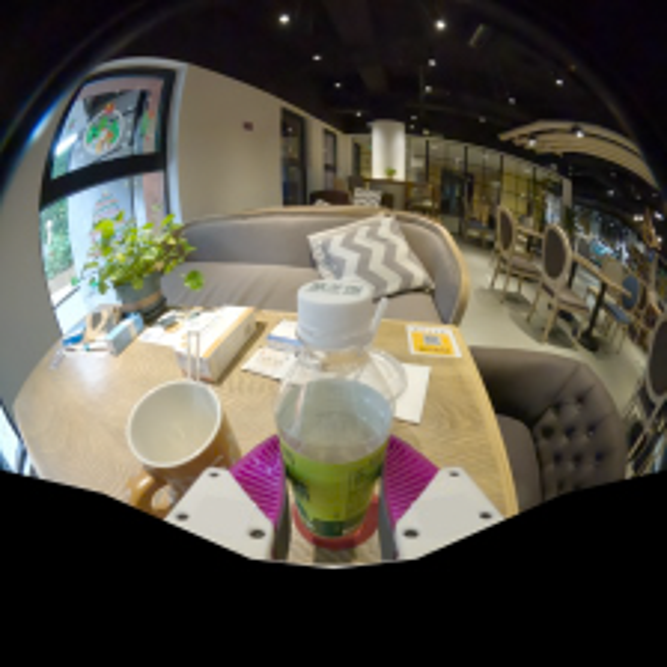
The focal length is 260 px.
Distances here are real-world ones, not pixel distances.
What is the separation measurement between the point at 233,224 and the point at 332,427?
5.344 ft

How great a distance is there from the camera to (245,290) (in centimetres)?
118.3

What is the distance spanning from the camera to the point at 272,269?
1.389 meters

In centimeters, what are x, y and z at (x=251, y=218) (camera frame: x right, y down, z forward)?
(-50.6, -68.6, 141.5)

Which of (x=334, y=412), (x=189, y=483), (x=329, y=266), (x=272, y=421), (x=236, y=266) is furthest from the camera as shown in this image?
(x=236, y=266)

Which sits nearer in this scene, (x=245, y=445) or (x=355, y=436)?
(x=355, y=436)

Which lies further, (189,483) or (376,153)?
(376,153)

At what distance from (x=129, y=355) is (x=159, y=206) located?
1.668 metres

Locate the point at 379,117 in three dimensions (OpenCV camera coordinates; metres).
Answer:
(0.837, -4.035, 3.556)

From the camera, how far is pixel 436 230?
1.152 m

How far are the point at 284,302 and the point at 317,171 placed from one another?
161.30 inches

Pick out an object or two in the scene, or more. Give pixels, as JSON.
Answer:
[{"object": "wooden table", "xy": [90, 403]}]

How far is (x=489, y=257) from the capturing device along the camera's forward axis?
149.89 inches

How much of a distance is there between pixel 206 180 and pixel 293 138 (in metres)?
2.410

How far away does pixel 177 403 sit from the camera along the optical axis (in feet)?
0.642

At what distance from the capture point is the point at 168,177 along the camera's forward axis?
4.565ft

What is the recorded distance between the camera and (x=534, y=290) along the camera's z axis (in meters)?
2.693

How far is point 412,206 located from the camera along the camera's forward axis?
4.323 meters
